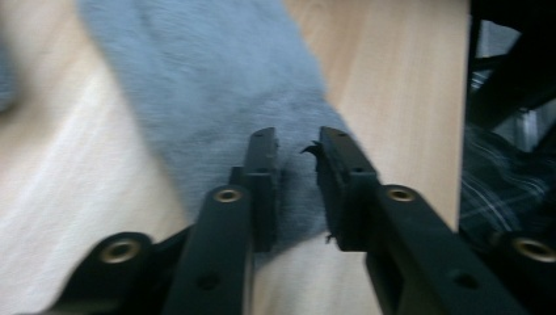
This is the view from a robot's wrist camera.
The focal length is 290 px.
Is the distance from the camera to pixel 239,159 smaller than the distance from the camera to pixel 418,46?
Yes.
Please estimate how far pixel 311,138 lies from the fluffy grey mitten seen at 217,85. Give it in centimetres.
I'd say 5.1 cm.
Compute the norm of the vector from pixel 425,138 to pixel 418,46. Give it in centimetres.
About 7.6 cm.
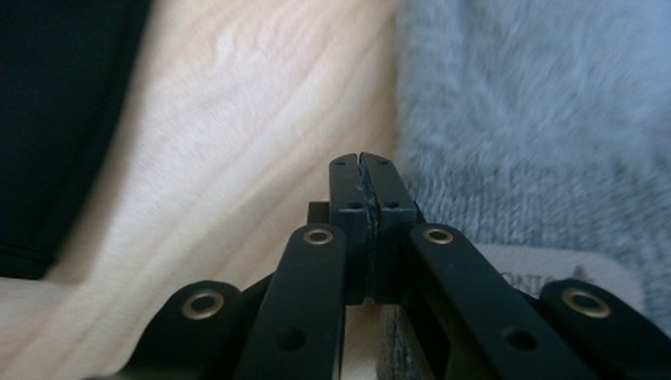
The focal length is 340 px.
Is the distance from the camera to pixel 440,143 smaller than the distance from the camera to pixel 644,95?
Yes.
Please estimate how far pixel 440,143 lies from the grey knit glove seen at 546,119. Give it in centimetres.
I'd say 5.6 cm.
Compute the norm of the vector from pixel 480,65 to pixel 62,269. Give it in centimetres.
About 17.3 cm.
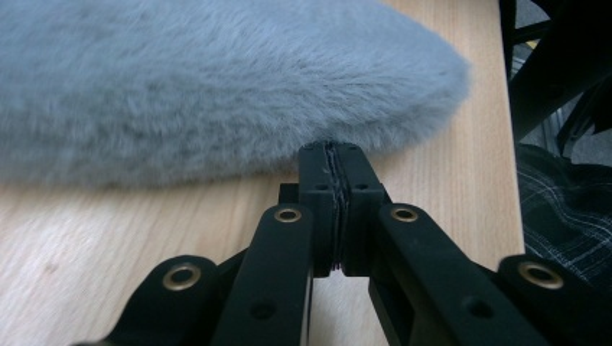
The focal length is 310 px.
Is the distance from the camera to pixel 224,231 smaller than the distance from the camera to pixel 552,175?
Yes.
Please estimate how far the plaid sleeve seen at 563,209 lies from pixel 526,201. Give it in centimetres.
I'd say 2.5 cm.
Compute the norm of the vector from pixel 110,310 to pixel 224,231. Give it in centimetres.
About 3.8 cm.
